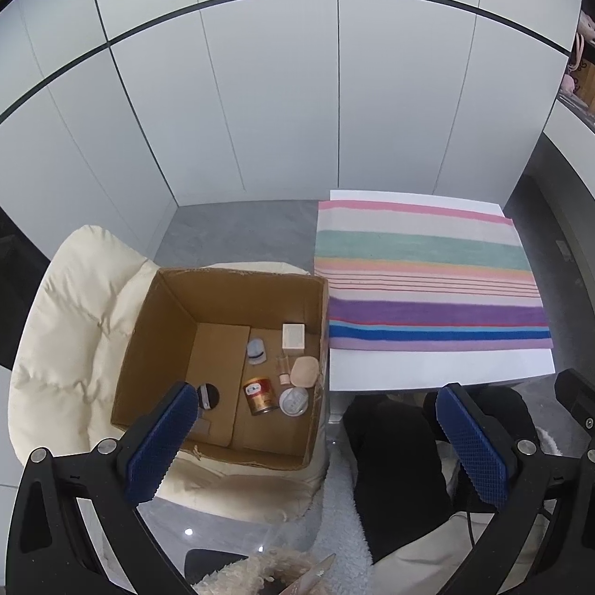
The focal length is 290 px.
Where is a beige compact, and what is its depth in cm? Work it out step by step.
Position in the image: (305, 372)
Edges: (300, 387), (310, 356)
Span in pixels = √((310 − 300)² + (387 − 356)²) = 33 px
True span ≈ 6.4 cm
Depth = focal length × true span ÷ span in pixels = 290 × 6.4 ÷ 33 = 56.2 cm
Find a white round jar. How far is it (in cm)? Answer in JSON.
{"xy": [293, 400], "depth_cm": 52.1}
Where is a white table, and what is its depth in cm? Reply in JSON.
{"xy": [435, 369], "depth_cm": 51.3}
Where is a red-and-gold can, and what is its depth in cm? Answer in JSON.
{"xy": [260, 395], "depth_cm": 49.8}
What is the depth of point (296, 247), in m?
1.24
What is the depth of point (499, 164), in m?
0.91
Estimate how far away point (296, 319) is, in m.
0.55
